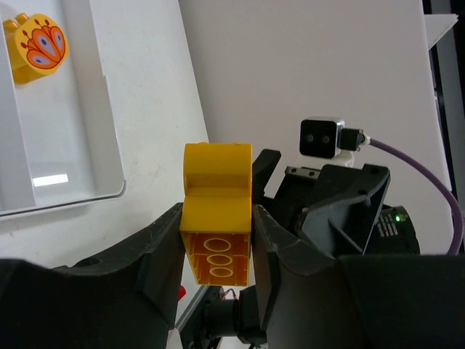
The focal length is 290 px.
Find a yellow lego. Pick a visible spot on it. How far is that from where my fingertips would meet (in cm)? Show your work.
Where the fingertips would meet: at (222, 209), depth ≈ 14.9 cm
Yellow lego: at (215, 229), depth ≈ 12.7 cm
Ahead = object depth − fingertip depth = 12.7 − 14.9 = -2.2 cm
Right of the fingertips ≈ -0.2 cm
Down from the fingertips ≈ 0.7 cm
Distance = √(ahead² + right² + down²) = √((-2.2)² + (-0.2)² + 0.7²) = 2.3 cm
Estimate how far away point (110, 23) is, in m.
0.403
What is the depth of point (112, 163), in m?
0.307
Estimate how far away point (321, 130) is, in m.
0.300
